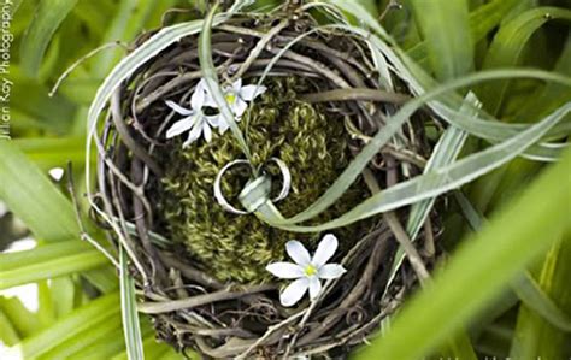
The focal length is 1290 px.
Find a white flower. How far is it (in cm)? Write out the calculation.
Pixel: (306, 269)
Endpoints: (280, 294), (336, 243)
Size in pixels = sqrt((336 - 280)**2 + (294 - 243)**2) = 76 px
Physical size ~ 2.8 cm
Depth = focal length * physical size / size in pixels = 1290 * 2.8 / 76 = 47.5 cm
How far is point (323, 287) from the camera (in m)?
0.468
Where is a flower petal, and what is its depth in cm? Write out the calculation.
Pixel: (286, 270)
Endpoints: (266, 267), (304, 275)
Size in pixels = sqrt((304 - 266)**2 + (275 - 267)**2) = 39 px
Physical size ~ 1.4 cm
Depth = focal length * physical size / size in pixels = 1290 * 1.4 / 39 = 46.3 cm
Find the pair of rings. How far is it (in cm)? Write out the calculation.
Pixel: (253, 187)
Endpoints: (215, 196), (290, 178)
Size in pixels = sqrt((290 - 215)**2 + (196 - 178)**2) = 77 px
Physical size ~ 2.8 cm
Depth = focal length * physical size / size in pixels = 1290 * 2.8 / 77 = 46.9 cm
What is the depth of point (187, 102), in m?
0.490
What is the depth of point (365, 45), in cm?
46.8
